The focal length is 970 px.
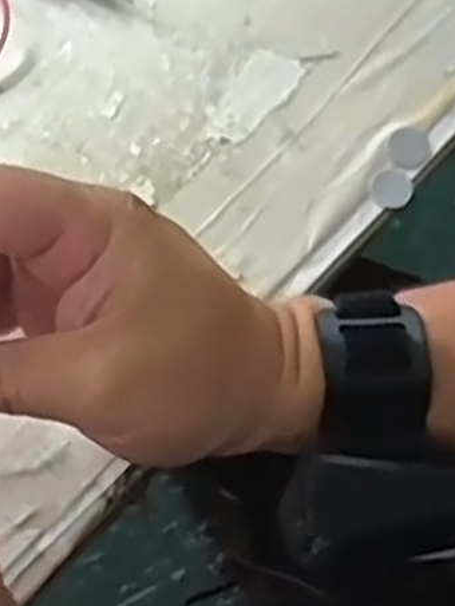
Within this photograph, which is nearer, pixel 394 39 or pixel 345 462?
pixel 345 462

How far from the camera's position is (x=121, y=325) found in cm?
28.8

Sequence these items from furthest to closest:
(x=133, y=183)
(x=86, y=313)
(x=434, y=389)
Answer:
1. (x=133, y=183)
2. (x=434, y=389)
3. (x=86, y=313)

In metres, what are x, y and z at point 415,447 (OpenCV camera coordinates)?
(0.064, 0.050, 0.334)

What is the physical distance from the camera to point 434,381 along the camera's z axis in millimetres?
327

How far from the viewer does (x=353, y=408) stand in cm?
32.9

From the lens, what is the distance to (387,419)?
0.33 meters

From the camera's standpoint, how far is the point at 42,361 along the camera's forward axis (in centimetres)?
29.3

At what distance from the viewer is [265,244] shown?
40.2 centimetres

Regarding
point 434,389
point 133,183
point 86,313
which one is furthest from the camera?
point 133,183

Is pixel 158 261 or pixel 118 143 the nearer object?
pixel 158 261

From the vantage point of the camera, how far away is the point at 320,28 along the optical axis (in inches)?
17.45

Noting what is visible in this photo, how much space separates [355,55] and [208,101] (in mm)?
69

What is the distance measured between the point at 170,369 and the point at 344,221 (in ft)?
0.46

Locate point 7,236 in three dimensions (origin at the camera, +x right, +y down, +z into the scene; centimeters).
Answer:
(-6.7, -2.0, 29.2)

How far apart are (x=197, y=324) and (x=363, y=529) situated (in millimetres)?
83

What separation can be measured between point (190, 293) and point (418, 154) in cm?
15.9

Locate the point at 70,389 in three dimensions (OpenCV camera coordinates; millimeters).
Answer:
(-48, 27, 292)

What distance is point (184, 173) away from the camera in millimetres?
412

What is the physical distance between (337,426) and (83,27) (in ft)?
0.73

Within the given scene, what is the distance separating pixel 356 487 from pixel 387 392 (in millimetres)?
35

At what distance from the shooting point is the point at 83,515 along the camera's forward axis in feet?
1.17
